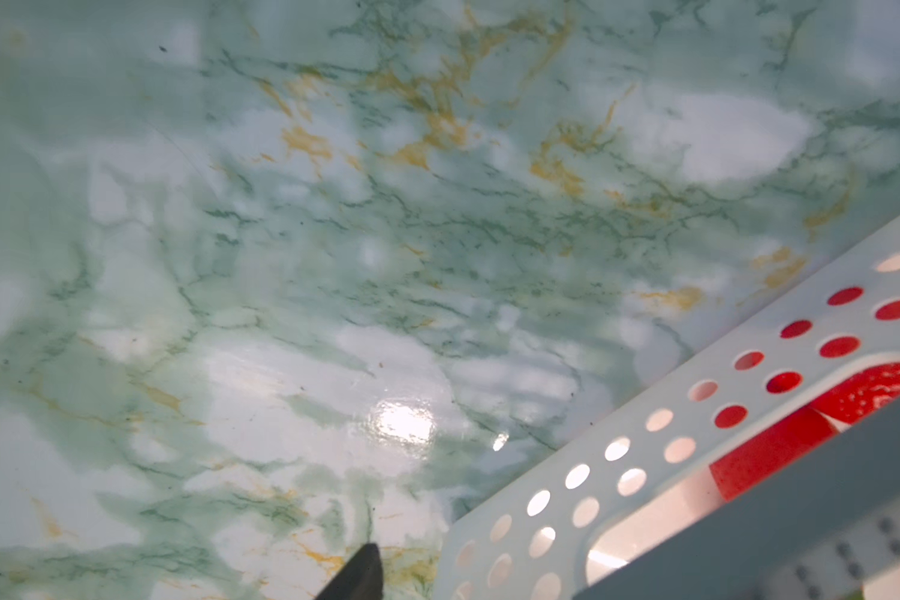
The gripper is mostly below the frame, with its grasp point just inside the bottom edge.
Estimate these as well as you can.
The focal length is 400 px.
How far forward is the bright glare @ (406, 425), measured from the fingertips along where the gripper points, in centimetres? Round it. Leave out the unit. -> 5
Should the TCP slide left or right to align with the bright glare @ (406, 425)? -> left
